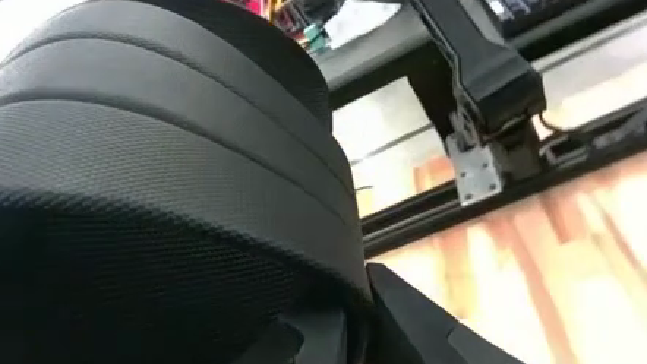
What's the 3D distance the wide strap at 327,291 to the surface at 18,165? In centimeters, please. Use a full sentence.
Taking depth into account, the wide strap at 327,291 and the surface at 18,165 are 5.4 cm apart.
For this image, is the wide strap at 327,291 less than 4 cm away from the camera? Reply YES or NO.
NO
What is the distance between the camera and the surface at 378,22? In centimeters, please. Use a full sentence.
The surface at 378,22 has a depth from the camera of 105.6 cm.
Verify: the surface at 614,334 has smaller depth from the camera than the surface at 114,53. Reply YES or NO.
NO
What's the distance to the surface at 164,142 from the camera position? In centimeters, please. Tell me briefly.
The scene depth at the surface at 164,142 is 7.8 cm.
